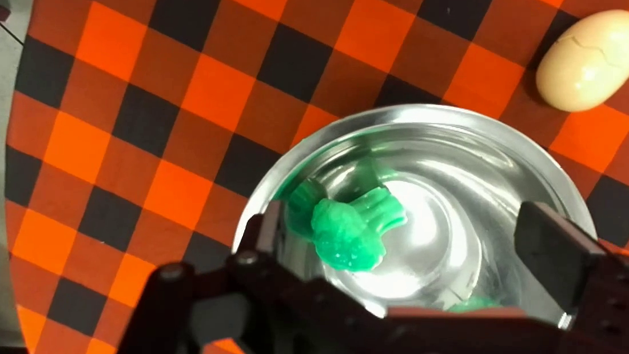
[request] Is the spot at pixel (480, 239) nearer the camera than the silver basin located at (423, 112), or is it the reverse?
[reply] The silver basin located at (423, 112) sits closer.
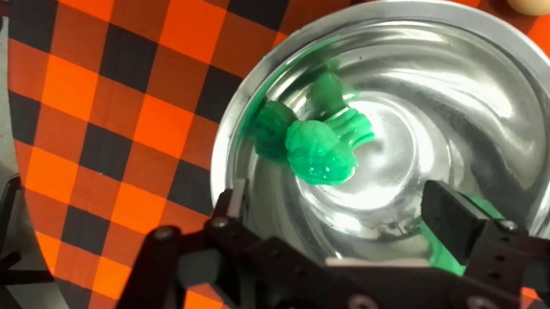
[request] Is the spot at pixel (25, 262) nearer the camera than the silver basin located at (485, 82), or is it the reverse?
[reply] The silver basin located at (485, 82) sits closer.
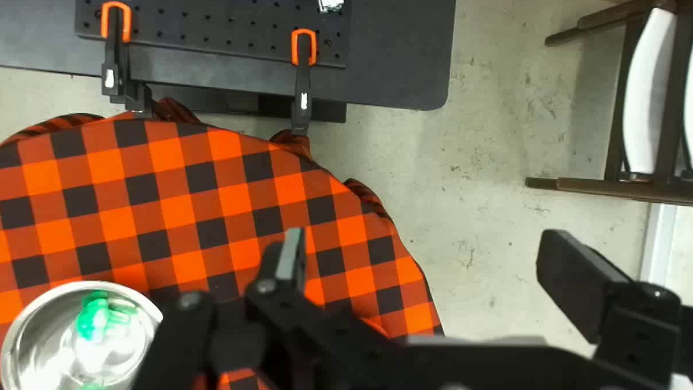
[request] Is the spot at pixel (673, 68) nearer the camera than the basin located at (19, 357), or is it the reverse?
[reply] The basin located at (19, 357) sits closer.
